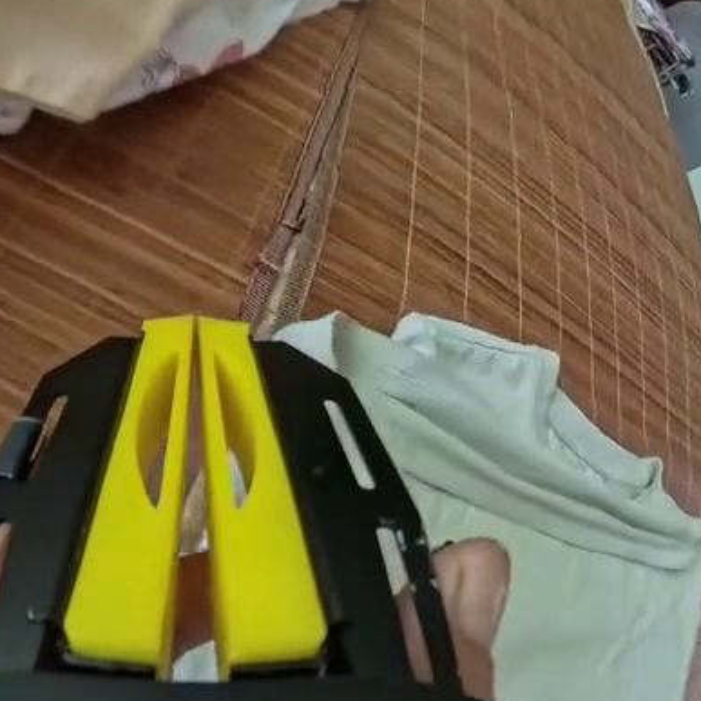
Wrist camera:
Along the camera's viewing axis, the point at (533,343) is forty-three centimetres out.
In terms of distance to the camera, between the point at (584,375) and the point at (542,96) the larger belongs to the point at (542,96).
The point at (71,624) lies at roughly five centimetres from the camera.
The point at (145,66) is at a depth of twenty-five centimetres.
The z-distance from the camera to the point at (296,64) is thirty-seven centimetres.
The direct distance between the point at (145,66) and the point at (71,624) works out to twenty-nine centimetres.
